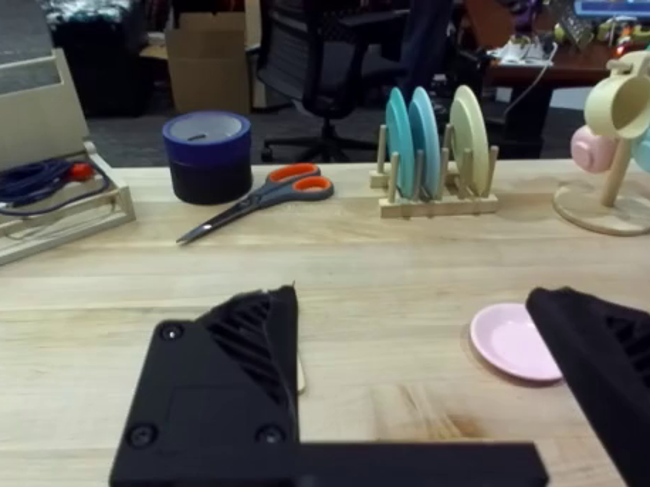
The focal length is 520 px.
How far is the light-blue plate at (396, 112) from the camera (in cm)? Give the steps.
Physical size ≈ 11.1 cm
Opposite edges: (393, 88), (407, 198)
Apparent size = √((407 - 393)² + (198 - 88)²) = 111 px
Depth = focal length × physical size / apparent size = 520 × 11.1 / 111 = 52.0 cm
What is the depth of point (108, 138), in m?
2.92
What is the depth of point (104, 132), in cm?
299.4
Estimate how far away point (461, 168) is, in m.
0.54
